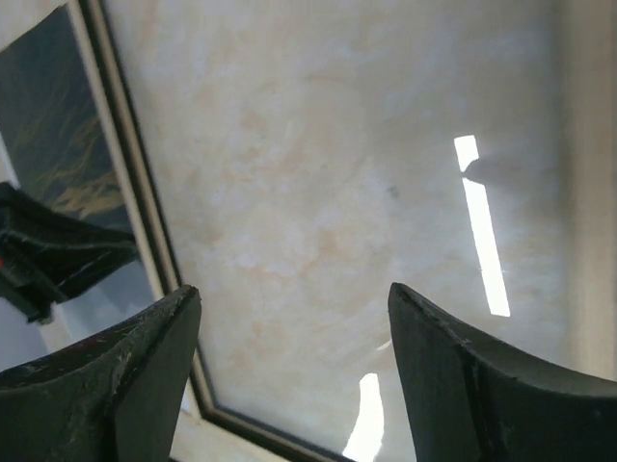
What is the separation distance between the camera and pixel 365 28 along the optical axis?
0.200m

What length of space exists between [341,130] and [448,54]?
6.6 centimetres

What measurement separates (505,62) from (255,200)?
0.559ft

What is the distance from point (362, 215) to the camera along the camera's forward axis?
0.771 ft

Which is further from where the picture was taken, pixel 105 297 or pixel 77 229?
pixel 105 297

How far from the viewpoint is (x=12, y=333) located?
28.89 inches

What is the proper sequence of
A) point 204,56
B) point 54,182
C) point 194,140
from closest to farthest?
point 204,56 → point 194,140 → point 54,182

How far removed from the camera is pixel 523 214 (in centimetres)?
18.3

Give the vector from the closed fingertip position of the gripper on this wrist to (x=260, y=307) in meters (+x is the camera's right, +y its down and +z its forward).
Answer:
(-0.031, 0.037, 0.168)

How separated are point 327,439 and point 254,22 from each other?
295 mm

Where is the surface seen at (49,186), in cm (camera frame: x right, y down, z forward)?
(-30.7, -5.3, 48.7)

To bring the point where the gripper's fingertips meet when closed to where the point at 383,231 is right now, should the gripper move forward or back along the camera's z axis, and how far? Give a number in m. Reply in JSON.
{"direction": "forward", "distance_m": 0.082}

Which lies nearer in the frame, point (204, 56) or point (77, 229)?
point (204, 56)

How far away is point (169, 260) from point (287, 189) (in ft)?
0.555

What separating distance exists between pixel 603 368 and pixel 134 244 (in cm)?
35.1

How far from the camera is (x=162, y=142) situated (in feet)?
1.078

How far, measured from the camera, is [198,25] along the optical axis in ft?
0.873

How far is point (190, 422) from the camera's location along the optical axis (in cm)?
46.1

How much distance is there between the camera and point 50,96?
414mm

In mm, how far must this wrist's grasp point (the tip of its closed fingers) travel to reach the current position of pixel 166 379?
54

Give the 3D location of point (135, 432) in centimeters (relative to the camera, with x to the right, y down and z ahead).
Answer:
(-3.8, 4.5, 9.1)

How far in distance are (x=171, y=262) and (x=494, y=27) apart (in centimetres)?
30.9

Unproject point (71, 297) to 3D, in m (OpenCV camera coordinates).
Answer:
(-0.200, 0.057, 0.348)

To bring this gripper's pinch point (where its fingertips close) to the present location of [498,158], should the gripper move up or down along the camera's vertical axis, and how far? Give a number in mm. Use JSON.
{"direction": "up", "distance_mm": 53}

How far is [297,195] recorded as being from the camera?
10.26 inches

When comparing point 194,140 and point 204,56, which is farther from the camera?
point 194,140

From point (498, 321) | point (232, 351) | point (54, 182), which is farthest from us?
point (54, 182)
